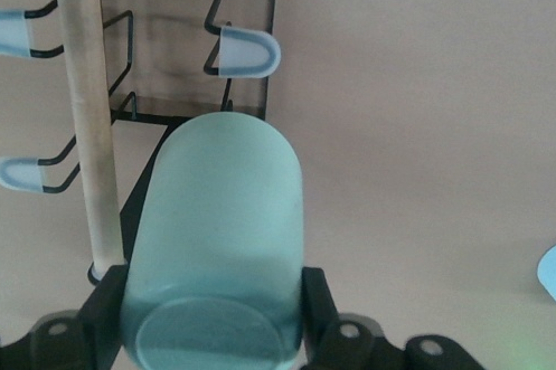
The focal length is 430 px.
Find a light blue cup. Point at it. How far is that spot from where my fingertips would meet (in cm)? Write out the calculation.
Where the fingertips would meet: pixel (219, 287), depth: about 16.4 cm
Light blue cup: pixel (211, 324), depth: about 12.2 cm
Ahead = object depth - fingertip depth = 12.2 - 16.4 = -4.2 cm
Right of the fingertips: about 0.1 cm
Down from the fingertips: about -0.5 cm
Straight-line distance = sqrt(ahead^2 + right^2 + down^2) = sqrt((-4.2)^2 + 0.1^2 + (-0.5)^2) = 4.2 cm
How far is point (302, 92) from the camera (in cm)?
33.6
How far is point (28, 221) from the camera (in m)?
0.426
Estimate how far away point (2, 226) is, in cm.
43.1
